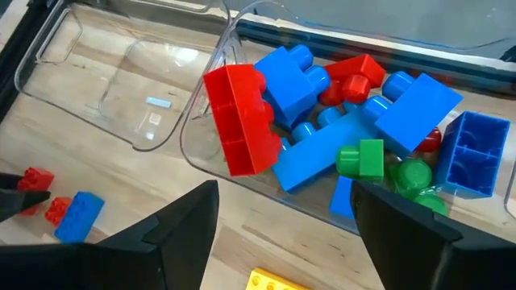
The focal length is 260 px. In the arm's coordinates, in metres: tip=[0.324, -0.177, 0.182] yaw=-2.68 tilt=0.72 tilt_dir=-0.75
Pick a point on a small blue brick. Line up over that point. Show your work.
Small blue brick: pixel (341, 200)
Going straight down, the gripper lands at: (325, 213)
Error right in the image ~ 0.019 m
Error up in the image ~ 0.007 m
Image right, in the arm's axes = (cos(yaw), sin(yaw)) = (cos(-2.68), sin(-2.68)) = (-0.895, -0.445)
Image up, in the arm's axes = (-sin(yaw), cos(yaw)) = (0.445, -0.895)
Move = error right * image right + error up * image up = 0.019 * (-0.895, -0.445) + 0.007 * (0.445, -0.895) = (-0.014, -0.015) m
Target = tip + move = (0.324, -0.177) + (-0.014, -0.015) = (0.310, -0.192) m
Length of the move = sqrt((-0.014)**2 + (-0.015)**2) = 0.021 m
Lined up before moving (within 0.02 m)? 0.021 >= 0.02, so no
